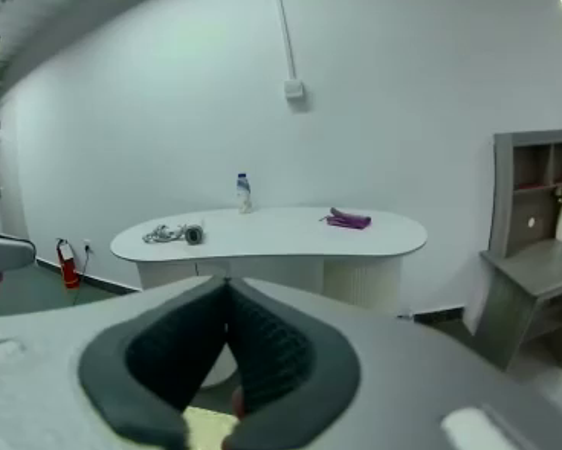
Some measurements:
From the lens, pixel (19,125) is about 1377 millimeters away.
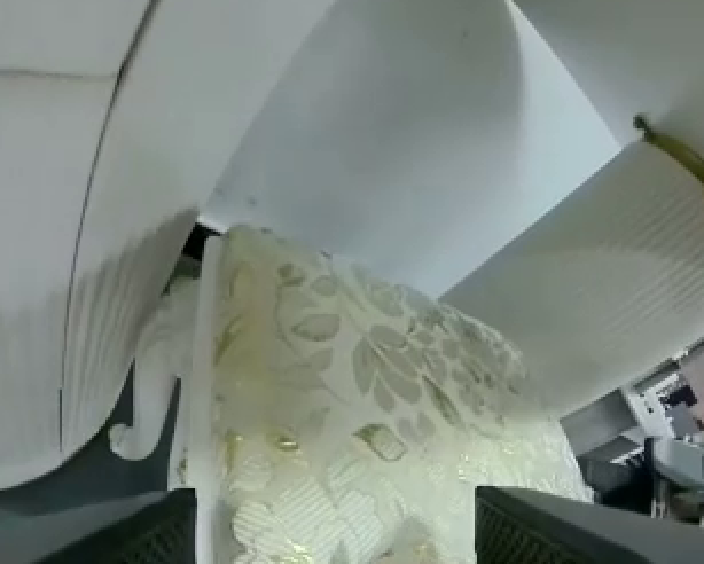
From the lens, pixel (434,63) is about 521 millimeters away.
